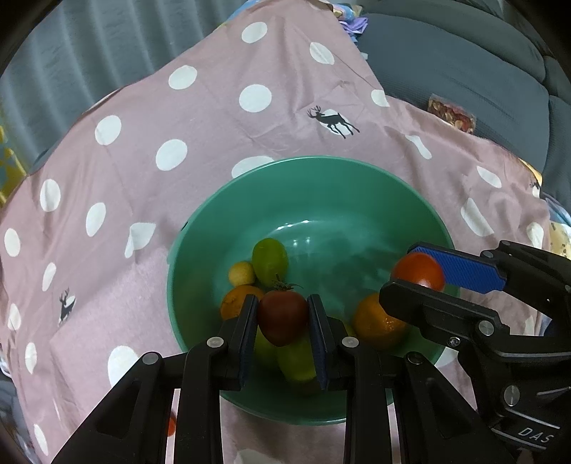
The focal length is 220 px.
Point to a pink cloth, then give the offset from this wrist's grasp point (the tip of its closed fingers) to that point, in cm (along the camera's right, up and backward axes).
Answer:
[178, 118], offset (-21.4, 29.0, -22.6)

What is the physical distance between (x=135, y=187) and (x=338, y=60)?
50.3 centimetres

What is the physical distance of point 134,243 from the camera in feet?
0.79

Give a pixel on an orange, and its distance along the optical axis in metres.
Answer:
[376, 323], 0.139 metres

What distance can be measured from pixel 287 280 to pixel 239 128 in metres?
0.31

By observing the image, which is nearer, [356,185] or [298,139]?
[356,185]

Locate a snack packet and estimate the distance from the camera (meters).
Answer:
(451, 114), 0.314 meters

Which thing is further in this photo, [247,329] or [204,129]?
[204,129]

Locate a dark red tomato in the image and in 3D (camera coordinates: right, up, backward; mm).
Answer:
(281,317), at (-1, -36, -104)

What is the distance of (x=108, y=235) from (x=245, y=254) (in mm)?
274

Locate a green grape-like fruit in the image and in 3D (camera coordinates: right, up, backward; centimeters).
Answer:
[269, 259], at (-1.2, -1.4, -19.3)

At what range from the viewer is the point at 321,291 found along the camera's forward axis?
19.9 cm

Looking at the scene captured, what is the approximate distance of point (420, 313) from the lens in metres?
0.07

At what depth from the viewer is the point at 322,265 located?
0.21 m

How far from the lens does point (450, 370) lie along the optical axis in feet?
0.42

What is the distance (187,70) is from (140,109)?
0.13 metres

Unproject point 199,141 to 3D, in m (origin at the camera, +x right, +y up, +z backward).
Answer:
(-0.160, 0.194, -0.364)

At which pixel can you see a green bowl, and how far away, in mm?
(339,213), 222 mm

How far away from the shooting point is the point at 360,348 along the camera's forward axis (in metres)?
0.07

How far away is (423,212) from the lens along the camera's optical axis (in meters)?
0.15

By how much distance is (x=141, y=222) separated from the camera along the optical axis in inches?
11.19

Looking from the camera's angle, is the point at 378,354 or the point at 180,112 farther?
the point at 180,112

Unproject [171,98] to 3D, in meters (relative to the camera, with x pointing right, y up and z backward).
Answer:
(-0.236, 0.308, -0.345)
